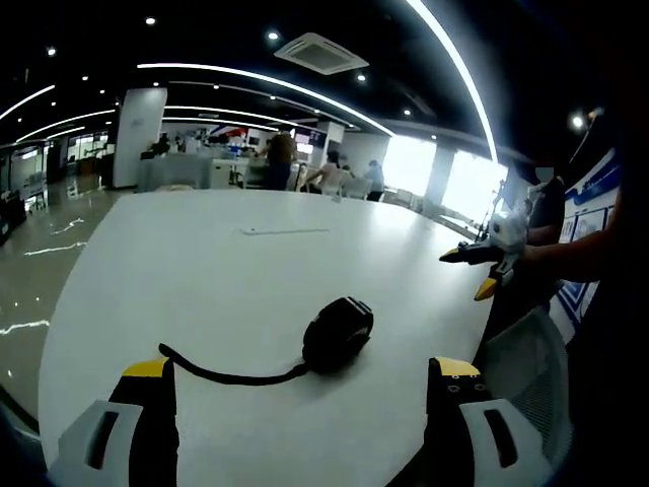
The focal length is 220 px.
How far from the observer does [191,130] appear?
4.62 m

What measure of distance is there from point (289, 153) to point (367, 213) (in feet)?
6.96

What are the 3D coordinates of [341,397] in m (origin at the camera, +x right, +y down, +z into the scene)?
(0.033, 0.160, 0.210)

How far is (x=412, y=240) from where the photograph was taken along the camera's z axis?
0.90 m

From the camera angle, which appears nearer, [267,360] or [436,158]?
[267,360]

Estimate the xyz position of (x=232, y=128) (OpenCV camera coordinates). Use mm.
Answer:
(-2360, -3832, 5241)

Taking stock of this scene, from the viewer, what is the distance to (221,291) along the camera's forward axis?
33.1 centimetres

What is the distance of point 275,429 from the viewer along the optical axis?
0.16 m

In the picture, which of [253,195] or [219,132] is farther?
[219,132]

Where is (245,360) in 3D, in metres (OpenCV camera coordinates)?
(-0.079, 0.123, 0.228)

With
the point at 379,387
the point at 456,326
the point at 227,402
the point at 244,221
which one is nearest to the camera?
the point at 227,402

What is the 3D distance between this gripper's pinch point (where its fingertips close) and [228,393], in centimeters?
14.3

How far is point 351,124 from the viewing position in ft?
19.25

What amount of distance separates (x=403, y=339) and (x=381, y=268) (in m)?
0.27

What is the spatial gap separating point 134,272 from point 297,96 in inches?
232.72

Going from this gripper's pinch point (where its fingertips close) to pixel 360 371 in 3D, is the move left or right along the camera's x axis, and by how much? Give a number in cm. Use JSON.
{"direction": "right", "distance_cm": 5.9}

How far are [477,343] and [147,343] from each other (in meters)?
0.57

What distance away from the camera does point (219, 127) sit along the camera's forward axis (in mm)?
5084

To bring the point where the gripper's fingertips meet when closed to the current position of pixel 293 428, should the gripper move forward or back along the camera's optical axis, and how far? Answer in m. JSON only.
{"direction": "forward", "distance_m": 0.049}

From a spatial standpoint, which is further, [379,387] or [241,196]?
[241,196]

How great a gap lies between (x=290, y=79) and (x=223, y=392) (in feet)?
17.34

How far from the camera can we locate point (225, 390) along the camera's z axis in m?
0.18

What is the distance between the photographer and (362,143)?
20.115ft

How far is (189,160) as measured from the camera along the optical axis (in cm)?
96.4

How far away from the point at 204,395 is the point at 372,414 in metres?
0.19

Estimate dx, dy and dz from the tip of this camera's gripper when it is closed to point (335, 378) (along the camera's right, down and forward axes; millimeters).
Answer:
(24, 89, 116)

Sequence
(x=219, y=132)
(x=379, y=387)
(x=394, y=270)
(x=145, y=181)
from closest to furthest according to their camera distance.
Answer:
(x=379, y=387), (x=394, y=270), (x=145, y=181), (x=219, y=132)
